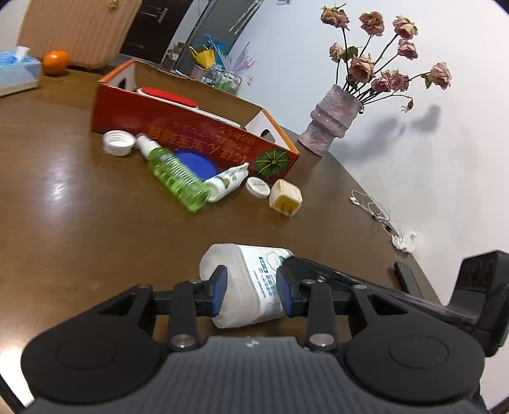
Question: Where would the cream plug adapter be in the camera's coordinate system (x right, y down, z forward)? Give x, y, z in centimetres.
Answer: [4.5, -2.0, 34.1]

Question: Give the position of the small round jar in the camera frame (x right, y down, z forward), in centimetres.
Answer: [0.7, -3.8, 35.7]

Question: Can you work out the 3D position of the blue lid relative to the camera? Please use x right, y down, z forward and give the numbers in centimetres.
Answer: [-8.0, -7.0, 31.1]

